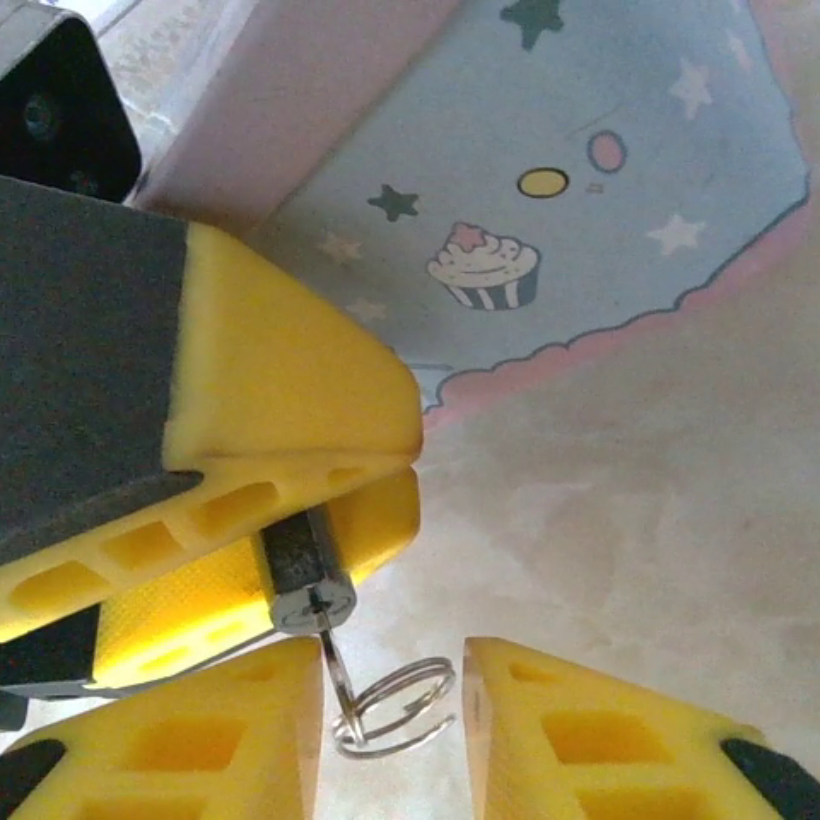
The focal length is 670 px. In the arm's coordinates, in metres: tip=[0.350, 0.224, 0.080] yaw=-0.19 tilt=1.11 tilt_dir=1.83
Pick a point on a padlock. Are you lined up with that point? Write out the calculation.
Padlock: pixel (301, 574)
Going straight down, the gripper lands at: (612, 701)
Offset right in the image ≈ -0.011 m
Offset up in the image ≈ 0.014 m
Image right, in the arm's axes = (cos(yaw), sin(yaw)) = (cos(-0.19), sin(-0.19)) = (0.982, -0.189)
Image up, in the arm's axes = (-sin(yaw), cos(yaw)) = (0.189, 0.982)
Move = offset right × image right + offset up × image up = -0.011 × (0.982, -0.189) + 0.014 × (0.189, 0.982) = (-0.008, 0.016) m
Target = tip + move = (0.350, 0.224) + (-0.008, 0.016) = (0.342, 0.240) m
Distance to move = √((-0.008)² + 0.016²) = 0.018 m
Lined up (within 0.02 m)? 0.018 < 0.02, so yes
